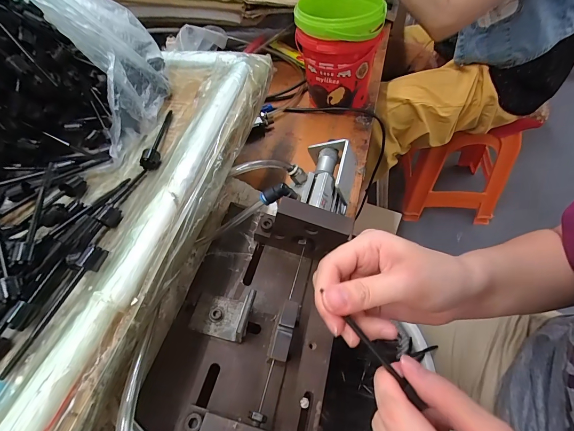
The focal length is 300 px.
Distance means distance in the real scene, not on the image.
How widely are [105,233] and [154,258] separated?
0.06m

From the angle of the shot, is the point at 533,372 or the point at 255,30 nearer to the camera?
the point at 533,372

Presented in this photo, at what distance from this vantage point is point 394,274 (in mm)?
193

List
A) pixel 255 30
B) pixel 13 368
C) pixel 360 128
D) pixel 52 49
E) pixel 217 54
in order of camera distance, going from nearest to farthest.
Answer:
1. pixel 13 368
2. pixel 52 49
3. pixel 217 54
4. pixel 360 128
5. pixel 255 30

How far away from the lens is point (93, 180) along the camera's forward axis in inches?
11.69

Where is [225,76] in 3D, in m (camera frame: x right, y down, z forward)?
(-0.071, -0.163, 0.357)

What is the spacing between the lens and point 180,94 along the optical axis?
0.37m

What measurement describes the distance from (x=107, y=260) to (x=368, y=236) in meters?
0.19

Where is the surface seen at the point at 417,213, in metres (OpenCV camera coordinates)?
(0.530, -0.007, 1.195)

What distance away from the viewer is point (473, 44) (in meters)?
0.67

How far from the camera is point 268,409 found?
25.9 centimetres

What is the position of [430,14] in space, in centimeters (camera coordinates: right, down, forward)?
(27.9, -38.8, 55.9)

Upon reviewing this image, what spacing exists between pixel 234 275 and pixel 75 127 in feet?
0.71

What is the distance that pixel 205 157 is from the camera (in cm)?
28.0

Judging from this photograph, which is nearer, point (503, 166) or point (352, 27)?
point (352, 27)

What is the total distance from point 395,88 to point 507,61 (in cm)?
26.2

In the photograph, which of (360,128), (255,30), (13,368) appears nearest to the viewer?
(13,368)

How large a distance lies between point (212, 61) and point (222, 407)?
14.86 inches

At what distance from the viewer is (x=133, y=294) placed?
0.692ft

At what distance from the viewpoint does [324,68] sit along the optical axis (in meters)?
0.47

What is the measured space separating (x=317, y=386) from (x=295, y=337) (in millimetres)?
45

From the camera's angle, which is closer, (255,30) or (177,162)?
(177,162)

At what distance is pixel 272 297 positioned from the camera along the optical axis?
1.009ft
